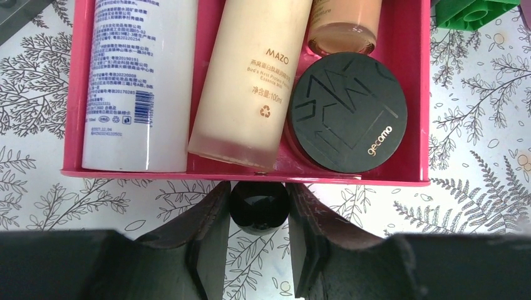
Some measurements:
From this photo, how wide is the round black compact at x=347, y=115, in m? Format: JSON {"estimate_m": 0.060}
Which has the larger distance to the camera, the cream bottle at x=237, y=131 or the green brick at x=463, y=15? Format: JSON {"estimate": "green brick"}
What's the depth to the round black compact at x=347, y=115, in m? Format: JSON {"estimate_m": 0.133}
